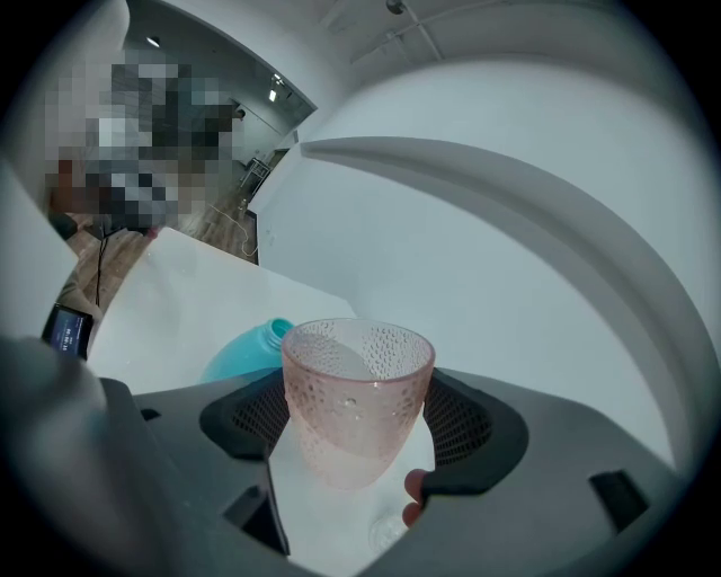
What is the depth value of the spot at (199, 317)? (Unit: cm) Close to 19.5 cm.
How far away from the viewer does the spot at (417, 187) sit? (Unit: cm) Roughly 72.2 cm.
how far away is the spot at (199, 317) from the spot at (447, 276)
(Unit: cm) Around 63.2 cm, point to point.
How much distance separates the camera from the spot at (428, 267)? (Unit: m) The depth is 0.580 m.
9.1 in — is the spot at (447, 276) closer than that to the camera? nope
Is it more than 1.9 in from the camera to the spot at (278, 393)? yep
